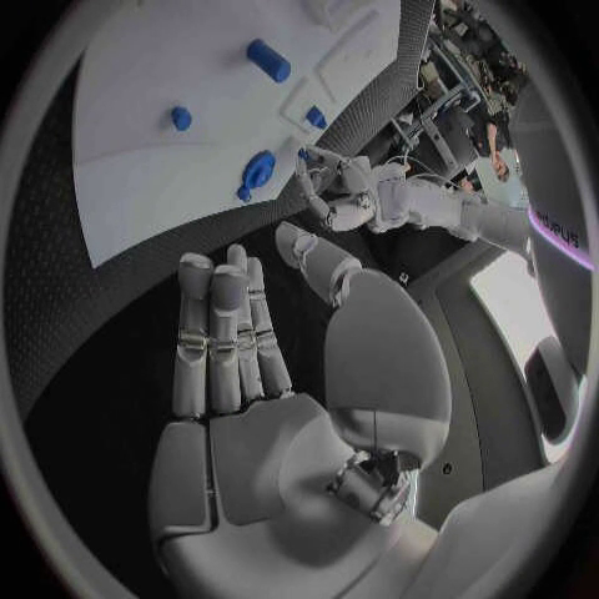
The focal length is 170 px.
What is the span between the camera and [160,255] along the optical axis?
0.694 feet

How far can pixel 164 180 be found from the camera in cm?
12.3

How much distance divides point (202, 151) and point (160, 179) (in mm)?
51

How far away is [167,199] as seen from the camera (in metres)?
0.145

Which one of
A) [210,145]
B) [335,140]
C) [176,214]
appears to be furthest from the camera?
[335,140]

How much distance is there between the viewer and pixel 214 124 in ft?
0.394

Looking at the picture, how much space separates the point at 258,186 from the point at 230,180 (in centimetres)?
5.7

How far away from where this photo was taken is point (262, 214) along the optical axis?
0.434 metres

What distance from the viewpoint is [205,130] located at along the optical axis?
0.388ft

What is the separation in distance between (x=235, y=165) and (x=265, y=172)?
0.056 m

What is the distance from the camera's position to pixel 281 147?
239 mm

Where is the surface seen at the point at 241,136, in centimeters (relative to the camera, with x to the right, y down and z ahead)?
(-6.5, -15.8, 16.1)

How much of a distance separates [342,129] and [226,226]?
1.117ft

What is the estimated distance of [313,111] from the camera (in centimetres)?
19.0

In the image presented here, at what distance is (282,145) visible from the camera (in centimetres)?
23.5

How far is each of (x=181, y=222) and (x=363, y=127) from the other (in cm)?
53.9

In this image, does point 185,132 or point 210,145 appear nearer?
point 185,132

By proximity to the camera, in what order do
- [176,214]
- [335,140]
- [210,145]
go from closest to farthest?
[210,145] → [176,214] → [335,140]

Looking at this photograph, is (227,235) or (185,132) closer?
(185,132)

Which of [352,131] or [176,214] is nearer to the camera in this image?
[176,214]

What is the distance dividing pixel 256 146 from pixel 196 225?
139 millimetres

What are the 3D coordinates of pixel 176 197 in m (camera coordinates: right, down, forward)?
(-0.141, -0.096, 0.156)

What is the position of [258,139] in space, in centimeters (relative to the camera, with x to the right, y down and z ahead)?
(-4.9, -17.4, 18.6)
